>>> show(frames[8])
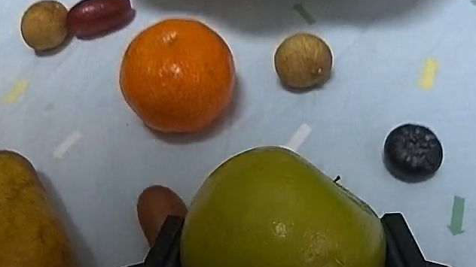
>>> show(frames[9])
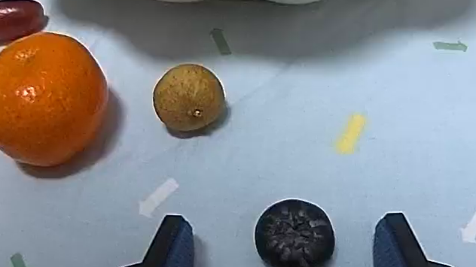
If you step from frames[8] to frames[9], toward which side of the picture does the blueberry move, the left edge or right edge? left edge
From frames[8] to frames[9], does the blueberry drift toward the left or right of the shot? left
